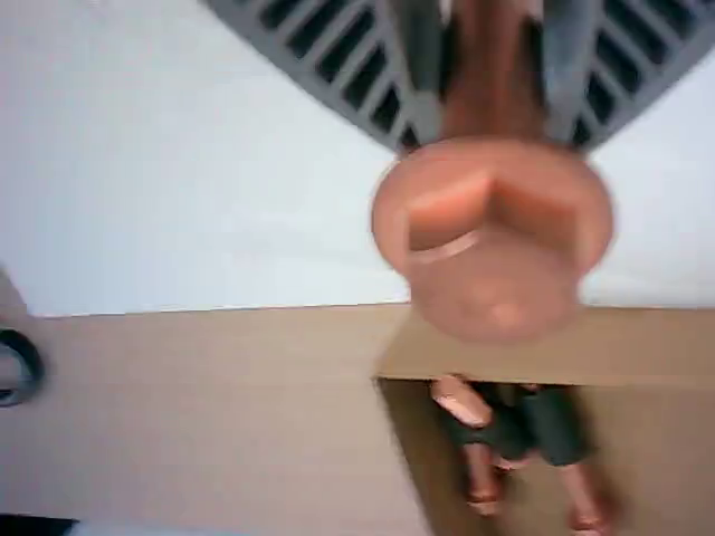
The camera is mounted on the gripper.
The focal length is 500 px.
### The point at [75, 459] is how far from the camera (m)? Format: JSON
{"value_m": 0.283}

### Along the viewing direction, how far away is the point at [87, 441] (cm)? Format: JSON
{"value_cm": 28.4}

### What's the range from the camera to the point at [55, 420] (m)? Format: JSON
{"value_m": 0.283}

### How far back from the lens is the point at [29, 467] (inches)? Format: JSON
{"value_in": 11.2}

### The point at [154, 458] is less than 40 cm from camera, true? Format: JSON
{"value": true}

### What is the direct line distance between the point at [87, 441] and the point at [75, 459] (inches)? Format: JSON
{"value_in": 0.5}

